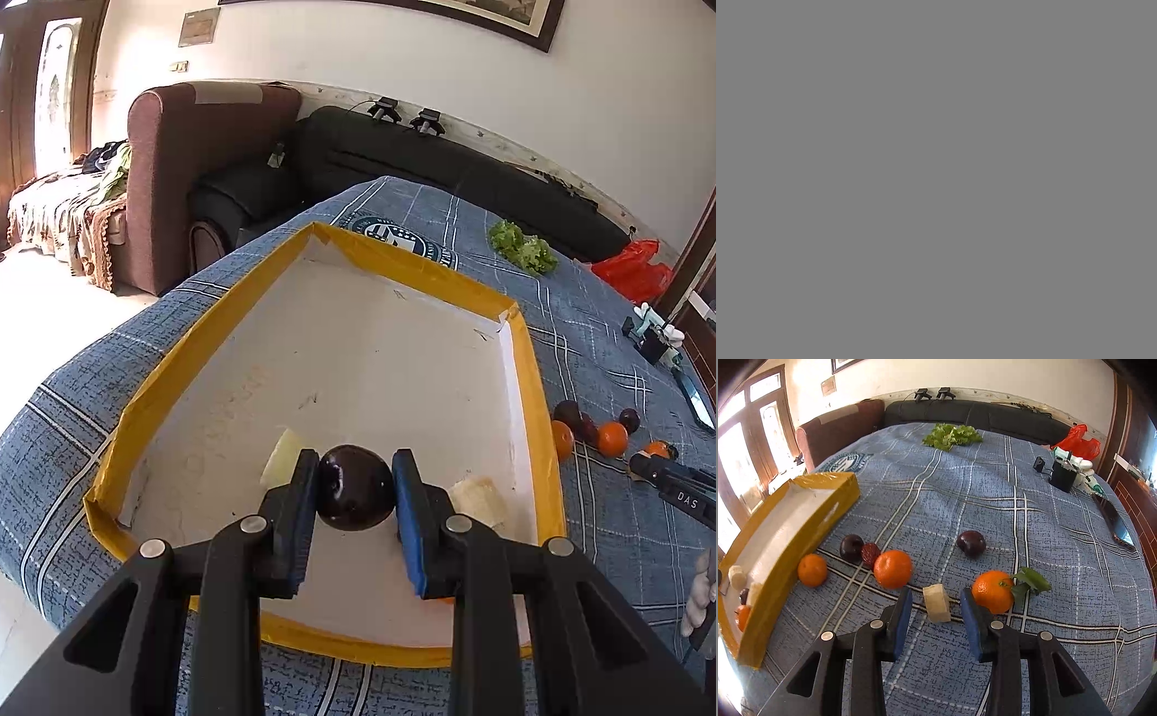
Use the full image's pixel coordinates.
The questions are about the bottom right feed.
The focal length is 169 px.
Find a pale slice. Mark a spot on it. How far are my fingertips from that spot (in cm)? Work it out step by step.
Where the fingertips would meet: pixel (936, 595), depth ≈ 12.9 cm
Pale slice: pixel (937, 603), depth ≈ 11.8 cm
Forward = object depth - fingertip depth = 11.8 - 12.9 = -1.1 cm
Right of the fingertips ≈ 0.0 cm
Down from the fingertips ≈ 0.4 cm
Distance = √(forward² + right² + down²) = √((-1.1)² + 0.0² + 0.4²) = 1.2 cm
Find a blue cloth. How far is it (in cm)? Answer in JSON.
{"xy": [1061, 551], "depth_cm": 15.7}
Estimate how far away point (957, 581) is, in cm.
15.4
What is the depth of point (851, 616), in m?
0.13
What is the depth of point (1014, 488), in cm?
21.2
